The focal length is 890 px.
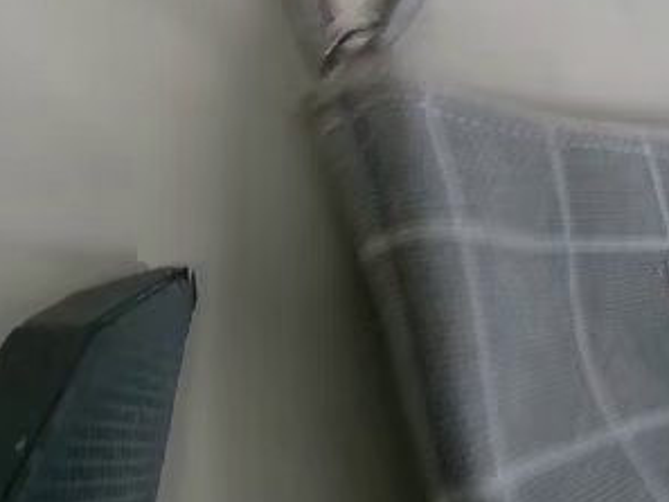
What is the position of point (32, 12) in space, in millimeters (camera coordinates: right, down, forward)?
(-32, -26, 98)

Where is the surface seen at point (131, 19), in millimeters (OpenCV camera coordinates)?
(-23, -27, 106)

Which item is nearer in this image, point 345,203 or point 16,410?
point 16,410

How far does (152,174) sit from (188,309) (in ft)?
0.061

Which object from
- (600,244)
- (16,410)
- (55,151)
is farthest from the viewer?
(600,244)

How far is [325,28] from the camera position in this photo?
121 millimetres

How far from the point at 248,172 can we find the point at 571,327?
2.11 inches

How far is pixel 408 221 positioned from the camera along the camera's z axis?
10.8cm

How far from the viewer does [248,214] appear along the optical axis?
109 millimetres

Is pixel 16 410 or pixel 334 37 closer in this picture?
pixel 16 410

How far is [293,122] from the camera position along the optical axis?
116 mm

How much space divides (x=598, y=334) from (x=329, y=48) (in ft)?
0.199

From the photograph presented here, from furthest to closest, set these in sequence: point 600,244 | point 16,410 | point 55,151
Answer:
point 600,244 > point 55,151 > point 16,410

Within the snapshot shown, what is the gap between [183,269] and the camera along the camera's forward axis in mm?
87

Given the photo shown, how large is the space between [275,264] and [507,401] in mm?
33

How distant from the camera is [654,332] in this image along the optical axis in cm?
15.4

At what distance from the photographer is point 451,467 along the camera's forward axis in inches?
3.88

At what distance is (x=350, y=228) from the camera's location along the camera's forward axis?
11.2 centimetres

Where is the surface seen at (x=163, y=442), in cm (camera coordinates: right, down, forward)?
(-1.6, 1.8, 8.8)

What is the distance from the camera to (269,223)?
110mm

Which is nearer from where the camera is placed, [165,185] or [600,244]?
[165,185]

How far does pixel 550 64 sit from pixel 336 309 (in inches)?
3.57
